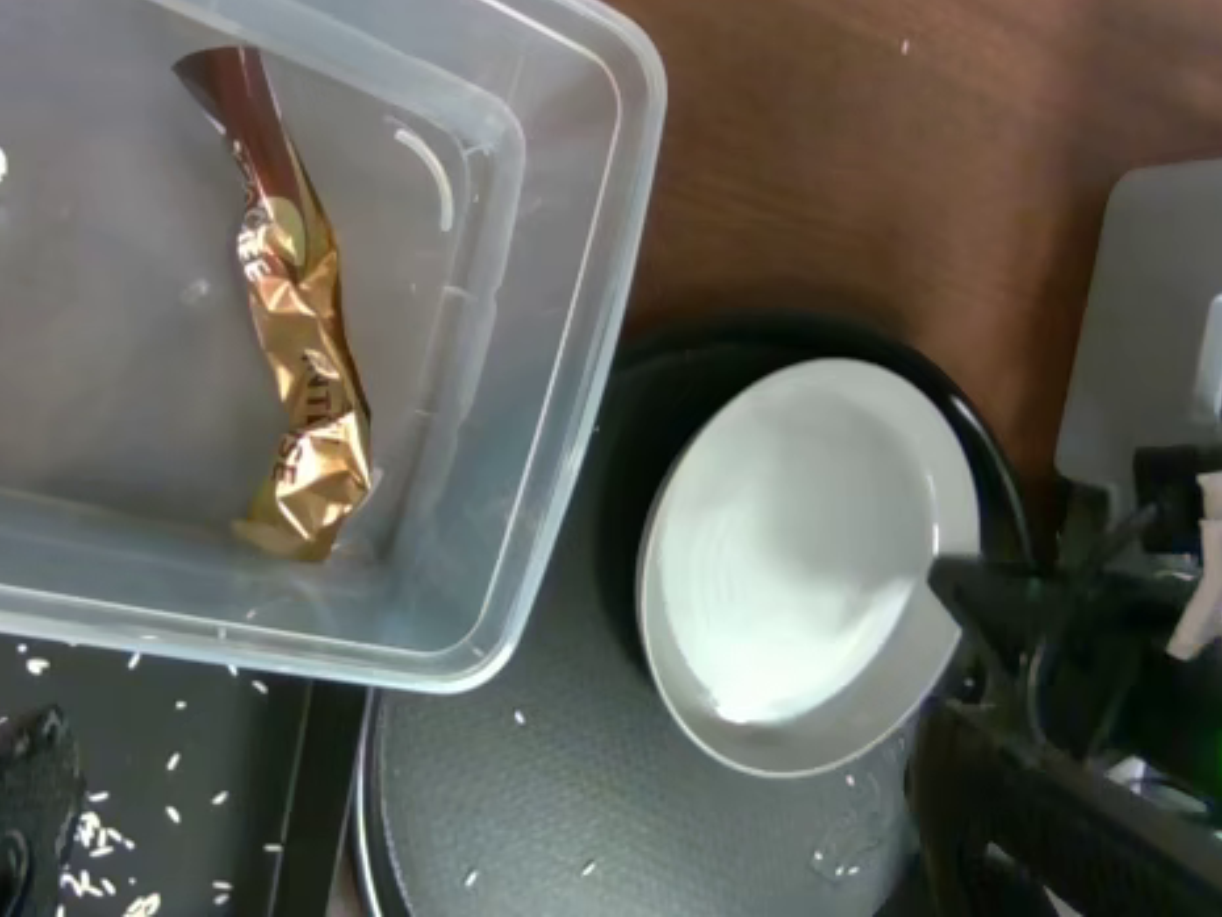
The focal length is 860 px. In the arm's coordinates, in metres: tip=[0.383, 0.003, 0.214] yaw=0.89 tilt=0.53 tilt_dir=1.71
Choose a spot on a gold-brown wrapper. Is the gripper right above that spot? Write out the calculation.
Gold-brown wrapper: at (316, 487)
Spot straight below the gripper: (273, 503)
Gap right in the picture ≈ 0.013 m
Gap up in the picture ≈ 0.005 m
Picture right, in the arm's axes = (cos(yaw), sin(yaw)) = (cos(0.89), sin(0.89)) = (0.629, 0.777)
Picture up, in the arm's axes = (-sin(yaw), cos(yaw)) = (-0.777, 0.629)
Move = gap right · picture right + gap up · picture up = 0.013 · (0.629, 0.777) + 0.005 · (-0.777, 0.629) = (0.004, 0.013) m
New position = tip + move = (0.383, 0.003) + (0.004, 0.013) = (0.387, 0.016) m
Distance to move = √(0.004² + 0.013²) = 0.014 m
Lined up (within 0.02 m)? 0.014 < 0.02, so yes
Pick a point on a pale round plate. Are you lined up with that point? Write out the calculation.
Pale round plate: at (818, 497)
Spot straight below the gripper: (273, 503)
Gap right in the picture ≈ 0.248 m
Gap up in the picture ≈ -0.013 m
Picture right, in the arm's axes = (cos(yaw), sin(yaw)) = (cos(0.89), sin(0.89)) = (0.629, 0.777)
Picture up, in the arm's axes = (-sin(yaw), cos(yaw)) = (-0.777, 0.629)
Move = gap right · picture right + gap up · picture up = 0.248 · (0.629, 0.777) + (-0.013) · (-0.777, 0.629) = (0.166, 0.185) m
New position = tip + move = (0.383, 0.003) + (0.166, 0.185) = (0.549, 0.188) m
Distance to move = √(0.166² + 0.185²) = 0.249 m
Lined up (within 0.02 m)? 0.249 ≥ 0.02, so no
